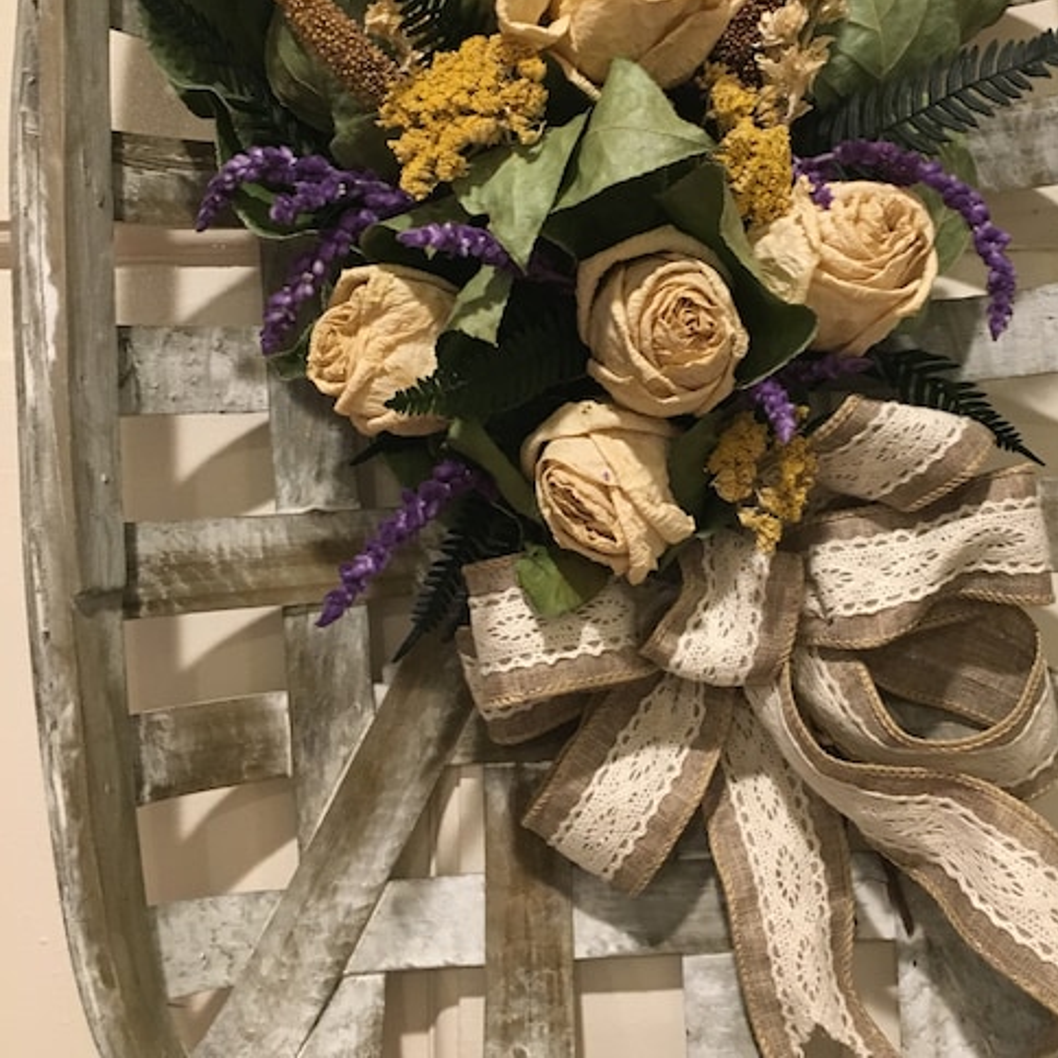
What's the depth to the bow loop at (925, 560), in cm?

About 54.6 centimeters.

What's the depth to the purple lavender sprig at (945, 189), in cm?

About 53.2 centimeters.

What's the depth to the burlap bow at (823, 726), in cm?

About 56.8 centimeters.

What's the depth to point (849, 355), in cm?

About 54.0 centimeters.

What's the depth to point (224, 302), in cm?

About 61.9 centimeters.

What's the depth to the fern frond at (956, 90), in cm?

About 53.1 centimeters.

